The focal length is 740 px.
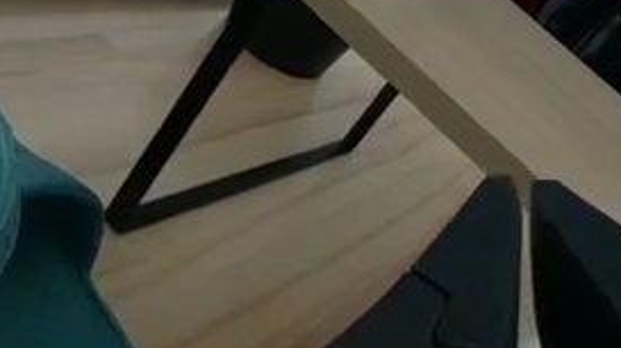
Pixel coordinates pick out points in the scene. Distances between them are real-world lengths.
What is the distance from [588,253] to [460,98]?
0.584 ft

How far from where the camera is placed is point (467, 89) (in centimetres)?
26.0

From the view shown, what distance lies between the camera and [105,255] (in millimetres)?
323

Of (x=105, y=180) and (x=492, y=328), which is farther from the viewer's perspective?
(x=105, y=180)

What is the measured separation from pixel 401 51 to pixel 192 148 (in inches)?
7.16

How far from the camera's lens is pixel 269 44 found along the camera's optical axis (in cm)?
51.9

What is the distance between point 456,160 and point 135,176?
30.2cm

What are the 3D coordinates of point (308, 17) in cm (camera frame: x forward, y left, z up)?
(50.1, 0.1, 10.6)

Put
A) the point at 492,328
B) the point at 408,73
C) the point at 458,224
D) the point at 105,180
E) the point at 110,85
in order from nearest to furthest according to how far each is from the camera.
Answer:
1. the point at 492,328
2. the point at 458,224
3. the point at 408,73
4. the point at 105,180
5. the point at 110,85

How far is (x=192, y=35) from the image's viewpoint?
19.54 inches

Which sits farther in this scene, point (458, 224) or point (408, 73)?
point (408, 73)

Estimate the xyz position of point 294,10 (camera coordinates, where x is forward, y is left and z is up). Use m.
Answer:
(0.499, 0.010, 0.110)

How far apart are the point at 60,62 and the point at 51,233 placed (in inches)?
6.39

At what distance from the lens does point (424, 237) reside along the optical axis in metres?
0.458

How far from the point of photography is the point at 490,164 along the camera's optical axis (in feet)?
0.795

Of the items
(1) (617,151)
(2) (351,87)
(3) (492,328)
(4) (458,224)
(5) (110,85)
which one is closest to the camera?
(3) (492,328)

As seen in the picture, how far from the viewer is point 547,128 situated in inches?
10.78

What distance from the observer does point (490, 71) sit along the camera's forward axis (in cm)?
28.9

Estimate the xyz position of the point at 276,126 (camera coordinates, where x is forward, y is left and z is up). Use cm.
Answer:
(46.9, 1.9, 3.0)

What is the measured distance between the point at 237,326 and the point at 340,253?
3.53 inches

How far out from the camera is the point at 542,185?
3.97 inches

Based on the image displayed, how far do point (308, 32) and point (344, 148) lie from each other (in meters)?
0.086

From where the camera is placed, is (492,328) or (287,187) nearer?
(492,328)
